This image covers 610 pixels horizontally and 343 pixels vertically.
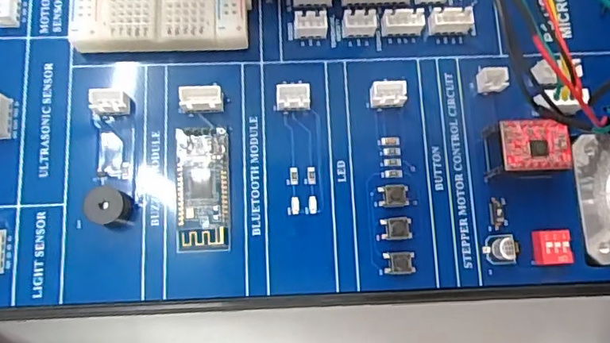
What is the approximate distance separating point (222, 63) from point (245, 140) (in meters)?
0.027

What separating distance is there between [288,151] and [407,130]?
1.54 inches

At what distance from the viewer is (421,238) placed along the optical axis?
16.3cm

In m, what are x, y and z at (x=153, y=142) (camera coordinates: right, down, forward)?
(-0.048, -0.009, 0.166)

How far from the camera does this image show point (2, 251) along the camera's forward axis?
156mm

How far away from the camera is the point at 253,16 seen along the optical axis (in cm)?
17.5

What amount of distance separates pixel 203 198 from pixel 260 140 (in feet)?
0.086

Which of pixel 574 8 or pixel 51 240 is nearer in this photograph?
pixel 51 240

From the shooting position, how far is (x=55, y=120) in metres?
0.165

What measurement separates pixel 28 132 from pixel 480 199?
144 mm

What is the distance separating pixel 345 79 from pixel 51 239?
0.105 m

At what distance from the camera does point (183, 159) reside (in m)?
0.161

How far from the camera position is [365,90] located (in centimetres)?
17.2

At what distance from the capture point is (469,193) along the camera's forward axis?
0.167 metres

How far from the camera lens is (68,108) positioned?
166 millimetres

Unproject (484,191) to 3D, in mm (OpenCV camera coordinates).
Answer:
(57, 6, 167)

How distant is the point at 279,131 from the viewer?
6.61 inches

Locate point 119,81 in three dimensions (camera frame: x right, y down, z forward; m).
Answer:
(-0.060, -0.029, 0.168)
